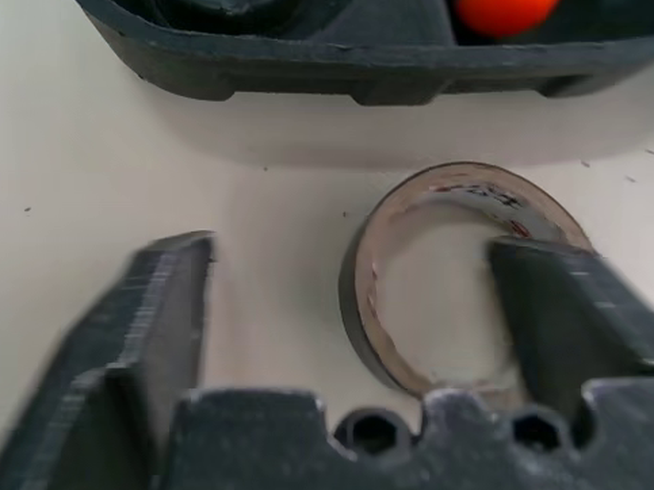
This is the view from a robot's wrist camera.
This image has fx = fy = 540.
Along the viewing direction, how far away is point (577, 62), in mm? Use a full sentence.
From the lens, point (577, 62) is about 99 millimeters away.
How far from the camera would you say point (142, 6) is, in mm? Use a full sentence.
In camera coordinates, point (142, 6) has a depth of 109 millimeters.
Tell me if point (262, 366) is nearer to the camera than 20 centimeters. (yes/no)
Yes.
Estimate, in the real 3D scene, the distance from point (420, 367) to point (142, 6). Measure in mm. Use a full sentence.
The real-world distance between point (420, 367) and point (142, 6) is approximately 94 millimeters.
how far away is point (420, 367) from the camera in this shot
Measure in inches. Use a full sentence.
Looking through the camera, point (420, 367) is about 4.4 inches away.
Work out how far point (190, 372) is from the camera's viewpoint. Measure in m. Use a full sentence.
The range from the camera to point (190, 372) is 0.082 meters.
